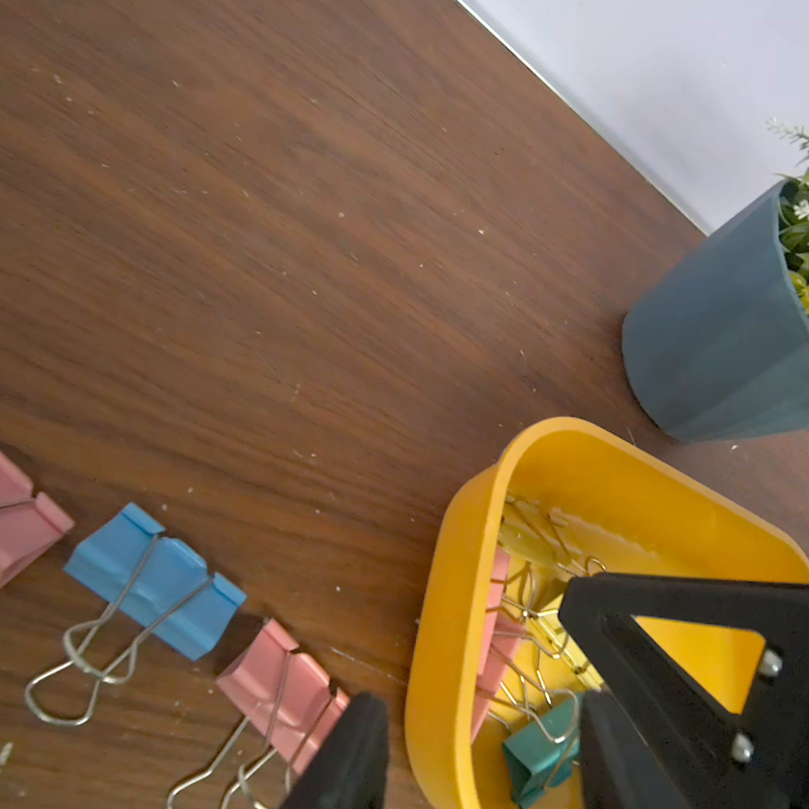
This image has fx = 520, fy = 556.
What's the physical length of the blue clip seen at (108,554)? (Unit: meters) About 0.051 metres
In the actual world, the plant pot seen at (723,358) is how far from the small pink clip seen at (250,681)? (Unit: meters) About 0.271 metres
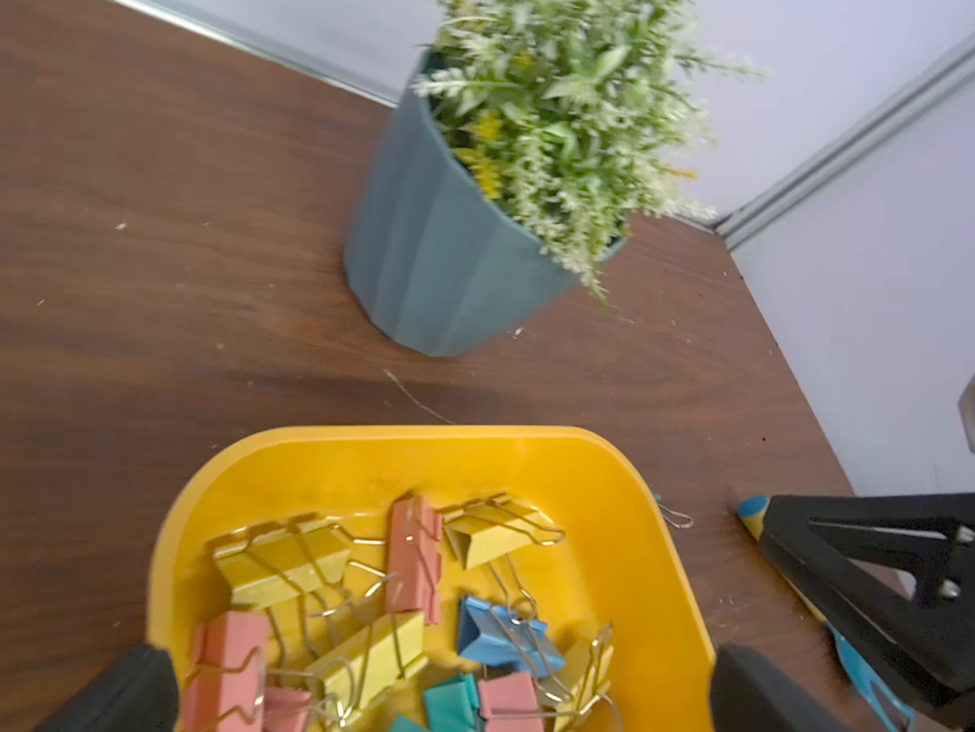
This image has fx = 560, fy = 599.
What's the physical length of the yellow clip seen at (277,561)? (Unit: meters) About 0.053 metres
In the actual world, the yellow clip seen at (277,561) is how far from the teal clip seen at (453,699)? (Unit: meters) About 0.094 metres
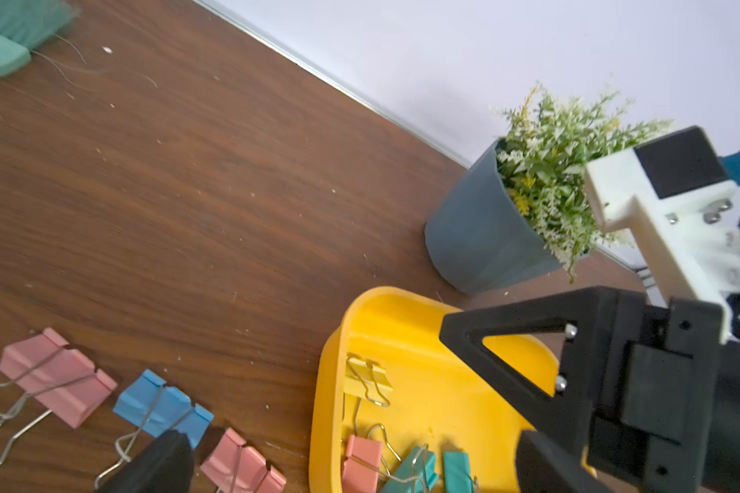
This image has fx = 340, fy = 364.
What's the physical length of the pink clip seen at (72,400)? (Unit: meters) About 0.053 metres
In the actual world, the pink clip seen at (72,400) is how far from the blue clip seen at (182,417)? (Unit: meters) About 0.057 metres
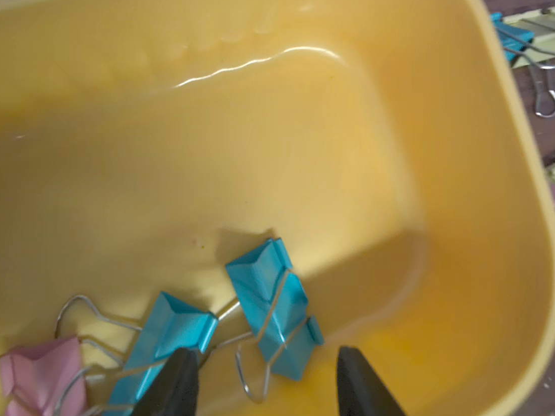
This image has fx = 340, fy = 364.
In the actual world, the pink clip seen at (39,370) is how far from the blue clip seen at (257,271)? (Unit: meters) About 0.088 metres
